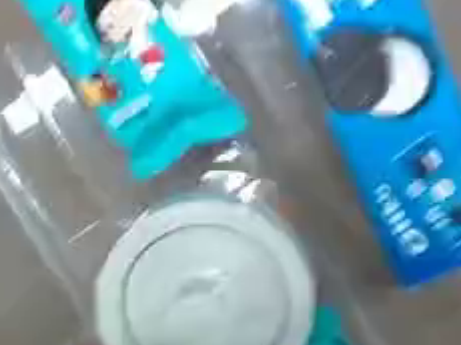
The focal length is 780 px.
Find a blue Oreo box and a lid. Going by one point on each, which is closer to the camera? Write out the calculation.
Blue Oreo box: at (355, 11), depth ≈ 35.5 cm
Lid: at (203, 289), depth ≈ 27.8 cm
Comparison: 27.8 < 35.5
Closer: lid
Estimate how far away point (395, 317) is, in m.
0.462
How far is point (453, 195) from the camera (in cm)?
36.8
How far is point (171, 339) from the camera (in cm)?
28.4
